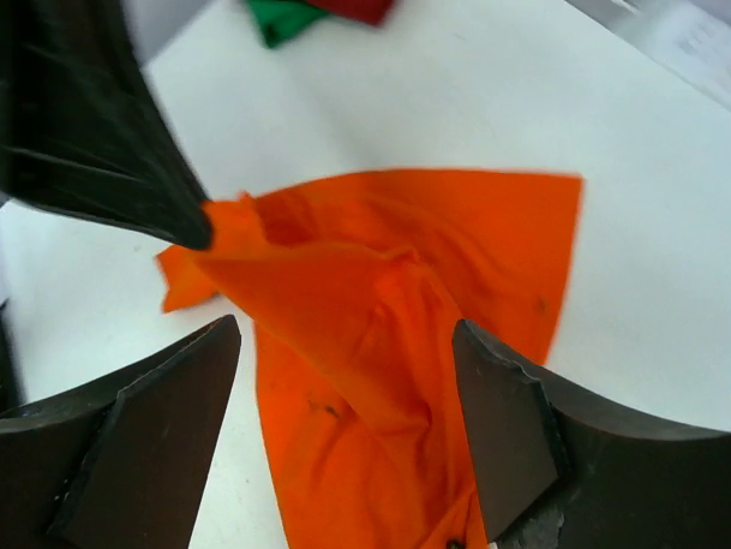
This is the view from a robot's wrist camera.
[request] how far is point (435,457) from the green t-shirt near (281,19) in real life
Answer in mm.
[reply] approximately 471 mm
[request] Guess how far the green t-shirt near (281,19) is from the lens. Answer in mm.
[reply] approximately 516 mm
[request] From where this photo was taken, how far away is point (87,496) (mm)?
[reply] approximately 68 mm
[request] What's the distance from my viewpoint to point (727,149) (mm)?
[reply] approximately 326 mm
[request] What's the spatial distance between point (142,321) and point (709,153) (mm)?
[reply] approximately 532 mm
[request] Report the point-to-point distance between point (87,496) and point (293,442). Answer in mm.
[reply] approximately 337 mm
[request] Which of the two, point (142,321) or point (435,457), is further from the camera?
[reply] point (142,321)
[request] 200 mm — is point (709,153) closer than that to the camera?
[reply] no
